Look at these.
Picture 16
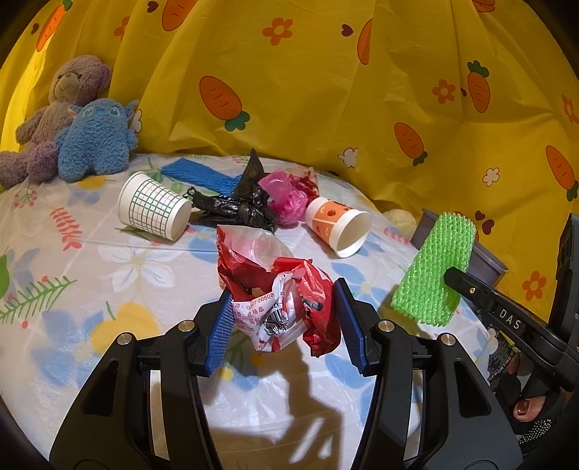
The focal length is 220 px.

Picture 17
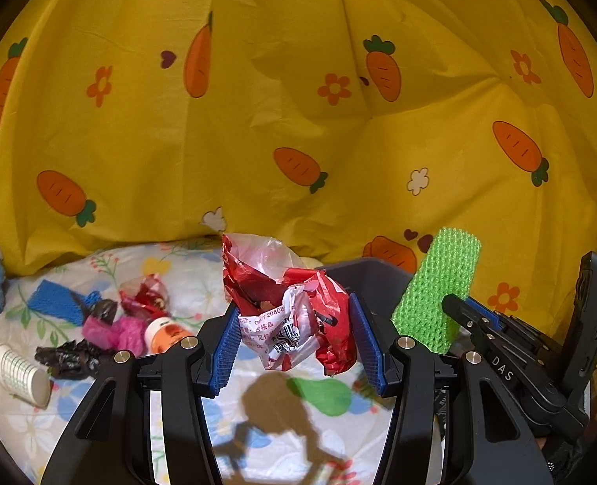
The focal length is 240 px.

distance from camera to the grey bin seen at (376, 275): 51.3 centimeters
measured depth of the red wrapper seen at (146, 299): 27.8 centimeters
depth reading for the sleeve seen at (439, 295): 18.2 centimeters
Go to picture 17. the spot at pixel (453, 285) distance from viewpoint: 17.8 centimeters
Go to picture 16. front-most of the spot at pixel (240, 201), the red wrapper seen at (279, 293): the red wrapper seen at (279, 293)
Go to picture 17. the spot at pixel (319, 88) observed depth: 46.7 centimeters
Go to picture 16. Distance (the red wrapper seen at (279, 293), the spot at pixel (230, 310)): 2.5 centimeters
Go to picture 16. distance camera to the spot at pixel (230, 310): 9.9 centimeters
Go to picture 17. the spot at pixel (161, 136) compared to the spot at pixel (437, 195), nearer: the spot at pixel (161, 136)
